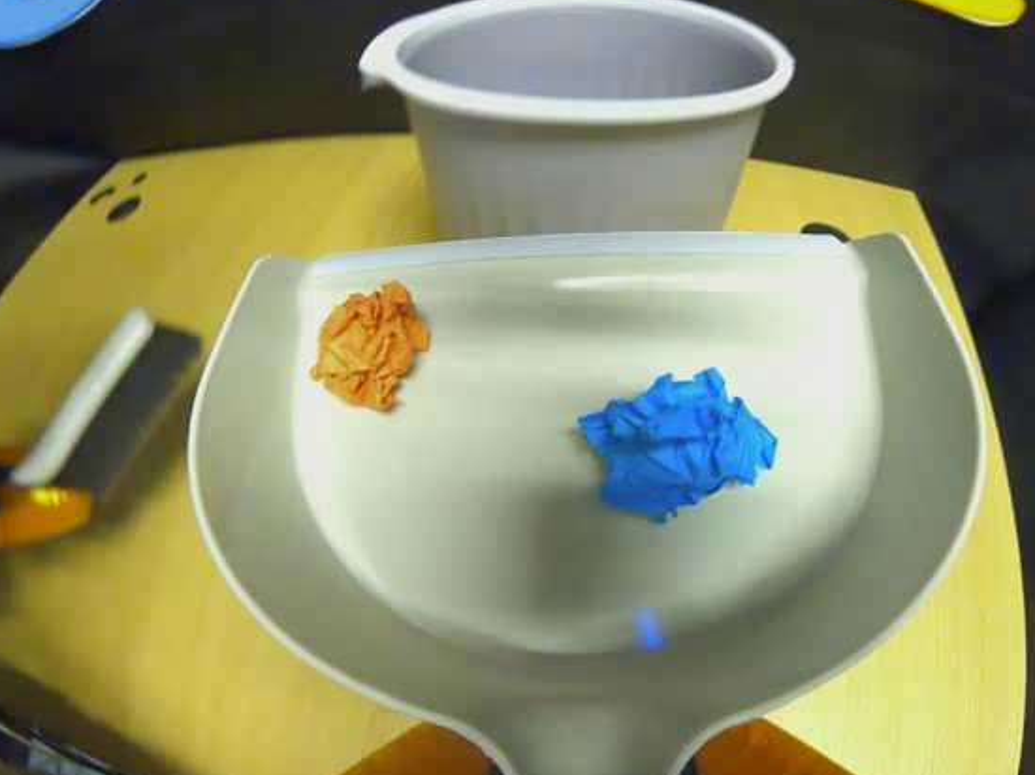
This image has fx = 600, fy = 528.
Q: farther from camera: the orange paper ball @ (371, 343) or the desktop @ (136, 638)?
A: The desktop sits farther back.
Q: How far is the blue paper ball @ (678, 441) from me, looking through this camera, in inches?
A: Approximately 6.8 in.
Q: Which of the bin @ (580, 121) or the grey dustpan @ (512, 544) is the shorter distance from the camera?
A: Looks like the grey dustpan.
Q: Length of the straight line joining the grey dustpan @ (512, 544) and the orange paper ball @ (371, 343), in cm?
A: It comes to 8.7 cm.
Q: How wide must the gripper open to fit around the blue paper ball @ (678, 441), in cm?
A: The blue paper ball @ (678, 441): about 4.9 cm.
